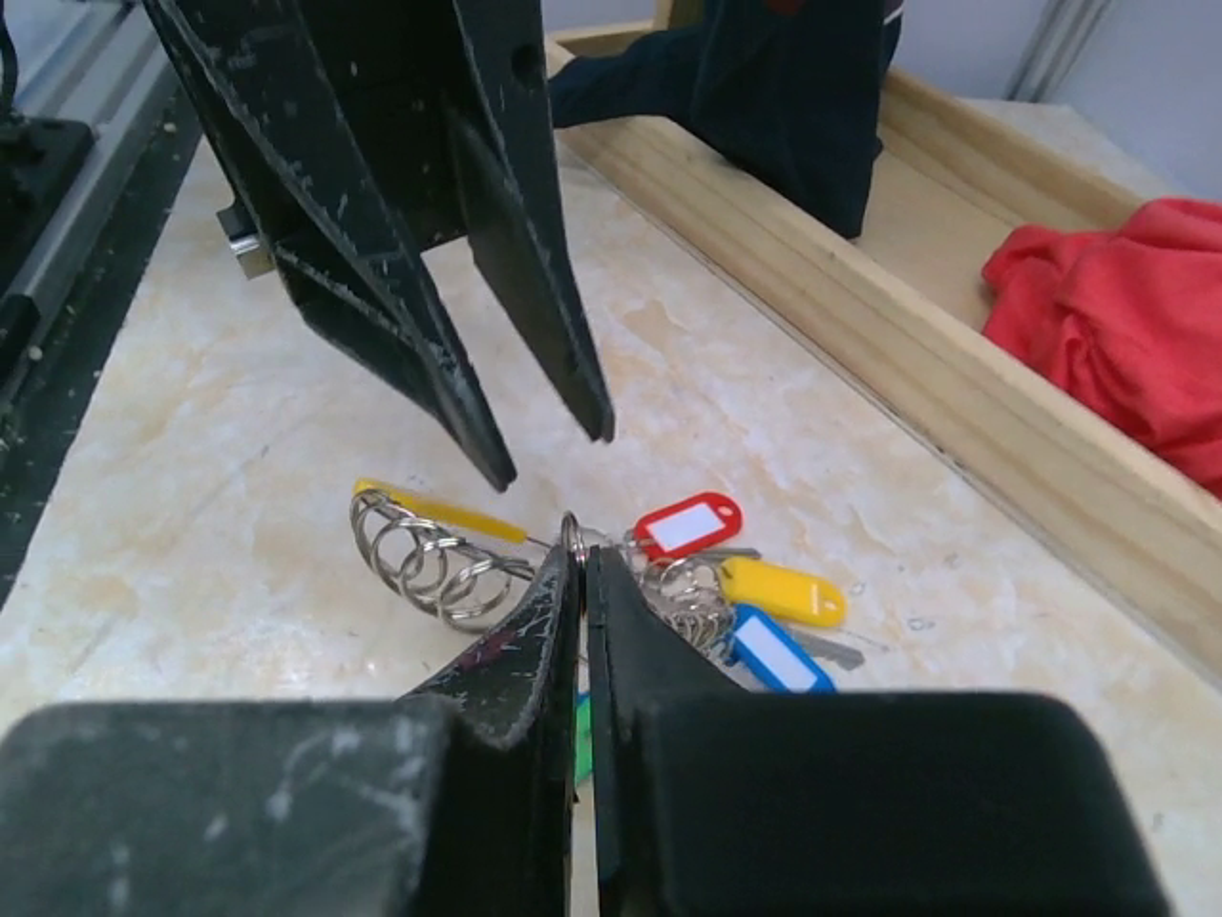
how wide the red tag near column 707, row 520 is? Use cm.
1.9 cm
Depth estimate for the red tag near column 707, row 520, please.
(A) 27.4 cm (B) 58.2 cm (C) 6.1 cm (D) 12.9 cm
(A)
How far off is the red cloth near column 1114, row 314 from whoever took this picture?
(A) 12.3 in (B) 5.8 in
(A)
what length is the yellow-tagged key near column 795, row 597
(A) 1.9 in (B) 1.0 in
(A)
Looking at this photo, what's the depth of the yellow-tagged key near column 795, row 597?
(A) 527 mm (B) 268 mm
(B)
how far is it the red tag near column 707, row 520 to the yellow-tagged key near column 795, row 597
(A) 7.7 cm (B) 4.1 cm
(B)
